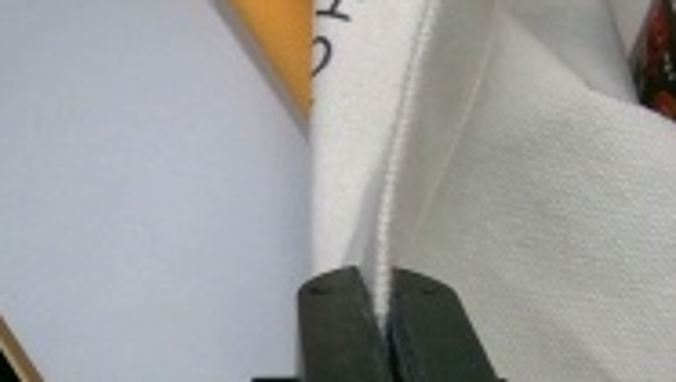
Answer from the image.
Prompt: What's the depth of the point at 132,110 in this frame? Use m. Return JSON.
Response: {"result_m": 0.205}

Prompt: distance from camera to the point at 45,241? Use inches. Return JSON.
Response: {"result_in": 7.3}

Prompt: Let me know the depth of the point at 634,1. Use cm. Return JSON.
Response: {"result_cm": 20.9}

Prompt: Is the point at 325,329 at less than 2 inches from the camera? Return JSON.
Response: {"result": false}

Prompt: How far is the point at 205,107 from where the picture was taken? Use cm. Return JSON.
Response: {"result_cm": 20.4}

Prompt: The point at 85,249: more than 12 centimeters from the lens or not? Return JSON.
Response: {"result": true}

